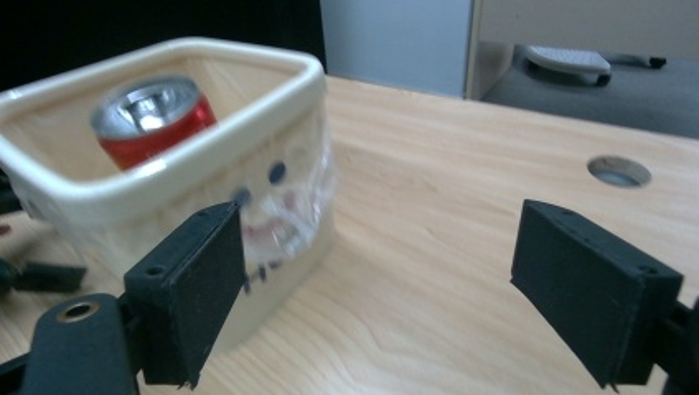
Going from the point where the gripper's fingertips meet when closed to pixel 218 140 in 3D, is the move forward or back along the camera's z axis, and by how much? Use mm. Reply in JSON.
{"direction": "forward", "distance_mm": 53}

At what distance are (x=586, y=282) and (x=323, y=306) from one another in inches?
8.19

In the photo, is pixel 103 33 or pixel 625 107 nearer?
pixel 103 33

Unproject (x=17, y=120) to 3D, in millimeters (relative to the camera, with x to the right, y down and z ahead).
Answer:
(-203, -48, 219)

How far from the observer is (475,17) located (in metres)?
1.390

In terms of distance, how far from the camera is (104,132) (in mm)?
174

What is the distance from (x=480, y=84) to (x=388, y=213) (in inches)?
61.34

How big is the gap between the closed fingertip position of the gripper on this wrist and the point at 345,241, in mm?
198

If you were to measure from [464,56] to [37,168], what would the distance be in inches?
62.82

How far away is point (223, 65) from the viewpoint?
0.928 ft

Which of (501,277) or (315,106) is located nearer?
(315,106)

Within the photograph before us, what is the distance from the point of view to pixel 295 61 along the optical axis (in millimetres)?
231

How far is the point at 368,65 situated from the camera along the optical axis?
1.749 meters

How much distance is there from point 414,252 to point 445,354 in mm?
85

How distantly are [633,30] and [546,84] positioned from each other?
24.62 inches

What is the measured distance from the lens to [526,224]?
0.090m

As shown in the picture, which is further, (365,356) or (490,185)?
(490,185)

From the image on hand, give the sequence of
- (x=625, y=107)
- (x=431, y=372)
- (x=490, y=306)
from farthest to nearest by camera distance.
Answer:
(x=625, y=107)
(x=490, y=306)
(x=431, y=372)

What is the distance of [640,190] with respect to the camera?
0.315 meters

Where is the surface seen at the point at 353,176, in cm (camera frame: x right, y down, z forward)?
(0.6, -2.3, 37.6)

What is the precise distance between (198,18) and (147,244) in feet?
4.814

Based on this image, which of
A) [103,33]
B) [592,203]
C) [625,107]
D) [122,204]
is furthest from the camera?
[625,107]

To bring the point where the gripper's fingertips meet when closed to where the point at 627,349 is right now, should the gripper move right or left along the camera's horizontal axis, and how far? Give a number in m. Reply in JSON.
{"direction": "right", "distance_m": 0.042}

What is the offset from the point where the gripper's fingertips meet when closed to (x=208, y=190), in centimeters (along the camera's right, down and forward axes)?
(-7.7, -1.2, 6.1)

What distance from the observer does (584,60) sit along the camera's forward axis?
5.628ft

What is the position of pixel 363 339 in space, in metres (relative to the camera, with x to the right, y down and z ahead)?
(0.010, 0.094, 0.238)

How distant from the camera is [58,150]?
24.0cm
